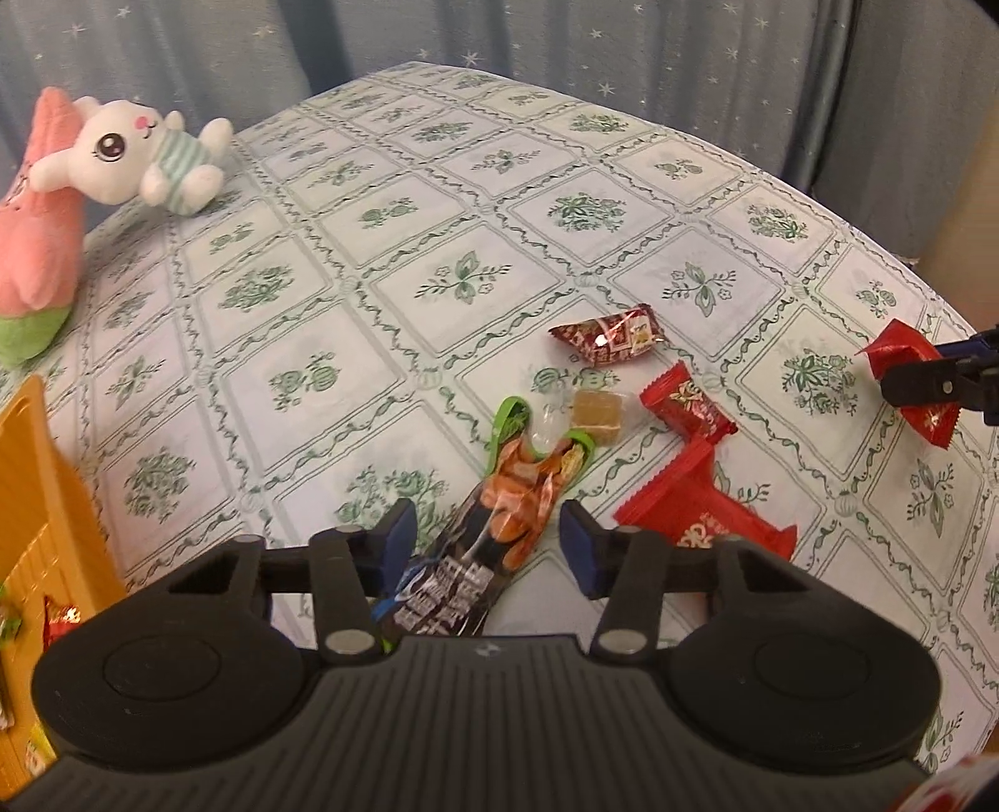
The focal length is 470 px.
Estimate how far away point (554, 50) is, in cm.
62.9
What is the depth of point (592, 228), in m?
0.27
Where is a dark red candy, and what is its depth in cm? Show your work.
Position in the image: (609, 333)
Edge pixels: (602, 316), (614, 363)
Apparent span = sqrt((614 - 602)**2 + (363 - 316)**2) = 49 px
Physical span ~ 2.2 cm
Depth = focal length * physical span / apparent span = 470 * 2.2 / 49 = 21.1 cm
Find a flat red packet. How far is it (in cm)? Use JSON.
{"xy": [698, 506], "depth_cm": 14.8}
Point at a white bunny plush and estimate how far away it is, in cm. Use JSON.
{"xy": [137, 156], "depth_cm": 26.8}
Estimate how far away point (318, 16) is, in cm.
46.5
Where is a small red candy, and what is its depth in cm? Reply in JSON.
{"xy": [684, 403], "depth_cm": 17.5}
